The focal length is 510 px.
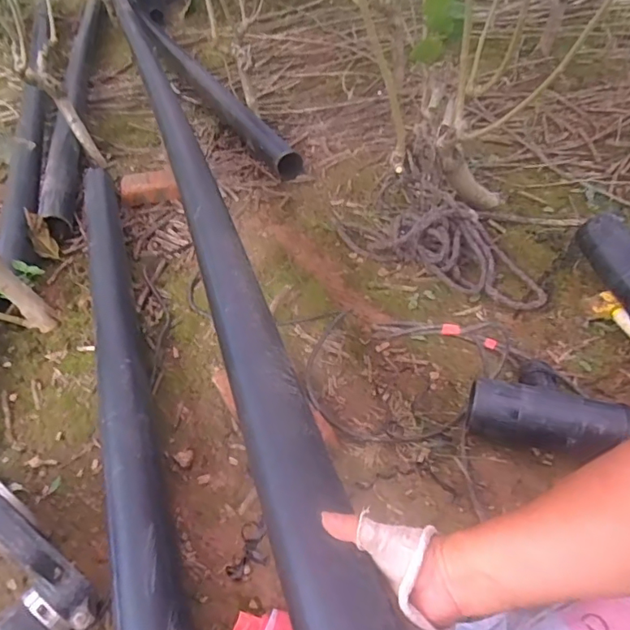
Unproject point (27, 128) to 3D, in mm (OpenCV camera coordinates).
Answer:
(-1046, -677, 1838)

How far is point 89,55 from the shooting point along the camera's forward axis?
7.662ft

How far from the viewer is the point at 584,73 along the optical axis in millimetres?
2047

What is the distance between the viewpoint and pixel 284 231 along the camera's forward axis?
130.6 centimetres

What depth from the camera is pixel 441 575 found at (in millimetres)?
439

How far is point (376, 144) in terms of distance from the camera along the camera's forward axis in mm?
1650

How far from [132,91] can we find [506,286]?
1865 millimetres

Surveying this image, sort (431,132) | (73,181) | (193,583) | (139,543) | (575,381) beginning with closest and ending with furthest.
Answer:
(139,543)
(193,583)
(575,381)
(431,132)
(73,181)

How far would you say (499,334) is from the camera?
3.260 feet

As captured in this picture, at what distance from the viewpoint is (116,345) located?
3.088 feet

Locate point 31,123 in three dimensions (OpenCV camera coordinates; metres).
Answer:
(-1.032, -0.695, 1.840)

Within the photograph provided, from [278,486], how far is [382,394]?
1.347ft

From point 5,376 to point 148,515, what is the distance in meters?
0.60

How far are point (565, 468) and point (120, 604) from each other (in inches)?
25.50

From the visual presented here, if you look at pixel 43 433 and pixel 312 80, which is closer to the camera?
pixel 43 433

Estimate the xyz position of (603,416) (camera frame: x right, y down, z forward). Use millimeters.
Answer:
(426, 149, 747)

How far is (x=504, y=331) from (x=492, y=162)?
0.74 meters

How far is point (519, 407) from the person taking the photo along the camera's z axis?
76.1cm

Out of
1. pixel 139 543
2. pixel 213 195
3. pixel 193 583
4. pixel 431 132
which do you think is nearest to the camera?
pixel 139 543

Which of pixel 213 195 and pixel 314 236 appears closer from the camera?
pixel 213 195

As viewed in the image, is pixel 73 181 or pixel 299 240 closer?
pixel 299 240

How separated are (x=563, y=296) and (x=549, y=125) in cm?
90.2

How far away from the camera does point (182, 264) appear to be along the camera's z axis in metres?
1.30
